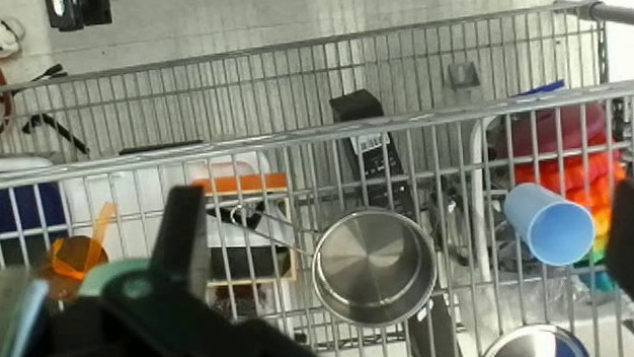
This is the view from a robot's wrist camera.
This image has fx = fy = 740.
Please report the distance between the lens and the spot at pixel x=366, y=237. Answer in a sentence.
Answer: I'd estimate 0.599m.
I want to know how far the spot at pixel x=408, y=257 is from the camera. Tell me briefly.
Answer: Close to 0.610m.
depth of the spot at pixel x=232, y=54
Answer in a sentence.
Answer: That's 1.265m.
How distant is the spot at pixel x=232, y=54 from the spot at pixel x=591, y=235? Tell me briefly.
Answer: Best guess: 0.833m.
